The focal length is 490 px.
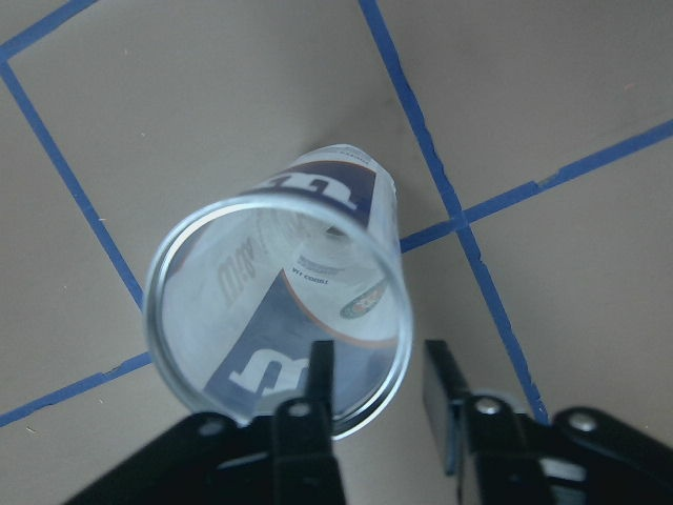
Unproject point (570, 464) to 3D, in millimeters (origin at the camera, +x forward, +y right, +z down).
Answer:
(99, 45, 43)

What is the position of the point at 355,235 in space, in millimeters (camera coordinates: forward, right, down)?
(138, 3, -4)

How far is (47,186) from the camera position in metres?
0.36

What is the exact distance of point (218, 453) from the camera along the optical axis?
10.0cm

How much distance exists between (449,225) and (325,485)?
0.893 ft

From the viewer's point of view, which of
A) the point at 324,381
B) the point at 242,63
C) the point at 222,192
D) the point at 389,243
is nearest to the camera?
the point at 324,381

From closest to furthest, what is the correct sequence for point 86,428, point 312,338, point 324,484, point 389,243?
point 324,484 → point 389,243 → point 312,338 → point 86,428

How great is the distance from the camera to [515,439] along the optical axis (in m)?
0.10

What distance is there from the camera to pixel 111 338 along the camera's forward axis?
15.08 inches

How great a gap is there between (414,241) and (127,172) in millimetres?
208

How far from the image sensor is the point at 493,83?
0.31m

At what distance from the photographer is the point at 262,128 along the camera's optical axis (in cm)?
33.1

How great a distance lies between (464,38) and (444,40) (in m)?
0.01

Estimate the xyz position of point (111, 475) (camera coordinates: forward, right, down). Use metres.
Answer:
(0.091, -0.043, 0.042)

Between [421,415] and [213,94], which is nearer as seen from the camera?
[213,94]

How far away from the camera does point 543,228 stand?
33.1 cm

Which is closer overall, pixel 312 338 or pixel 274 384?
pixel 274 384

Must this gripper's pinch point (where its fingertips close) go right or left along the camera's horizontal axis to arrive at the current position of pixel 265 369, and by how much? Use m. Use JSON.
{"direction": "left", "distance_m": 0.040}

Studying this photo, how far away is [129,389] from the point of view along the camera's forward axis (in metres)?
0.39

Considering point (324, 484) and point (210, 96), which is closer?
point (324, 484)

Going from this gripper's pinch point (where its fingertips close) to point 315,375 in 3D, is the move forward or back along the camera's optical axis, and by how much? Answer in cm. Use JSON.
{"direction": "back", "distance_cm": 2.7}

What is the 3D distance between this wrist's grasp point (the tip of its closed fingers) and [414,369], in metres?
0.22

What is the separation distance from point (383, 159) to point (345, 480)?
257 millimetres

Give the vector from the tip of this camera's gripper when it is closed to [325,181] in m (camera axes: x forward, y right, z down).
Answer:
(0.012, -0.018, -0.063)

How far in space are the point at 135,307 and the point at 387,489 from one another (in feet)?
0.81

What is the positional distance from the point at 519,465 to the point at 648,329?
0.32m

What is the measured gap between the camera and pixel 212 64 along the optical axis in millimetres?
324
